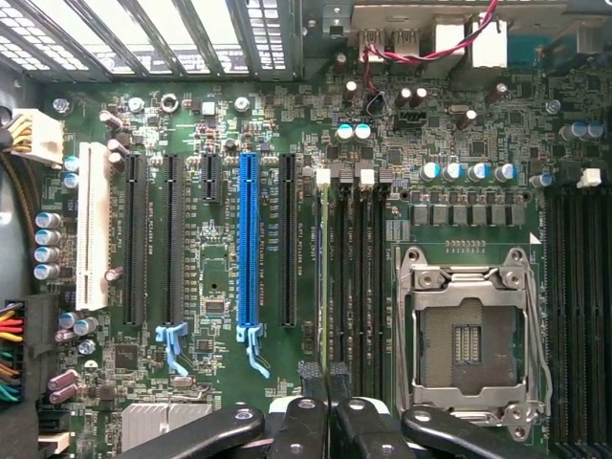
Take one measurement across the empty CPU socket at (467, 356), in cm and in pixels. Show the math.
True size ≈ 7.9 cm
Endpoints: (463, 266), (471, 415)
Size in the image = √((471 - 463)² + (415 - 266)²) = 149 px
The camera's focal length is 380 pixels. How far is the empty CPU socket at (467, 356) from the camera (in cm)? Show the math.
Distance from the camera = focal length × true size / size in the image = 380 × 7.9 / 149 = 20.1 cm
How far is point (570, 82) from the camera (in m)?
0.21
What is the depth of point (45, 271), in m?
0.20
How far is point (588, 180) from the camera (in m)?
0.19
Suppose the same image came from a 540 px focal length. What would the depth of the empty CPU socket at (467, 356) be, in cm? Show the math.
Distance from the camera = focal length × true size / size in the image = 540 × 7.9 / 149 = 28.6 cm
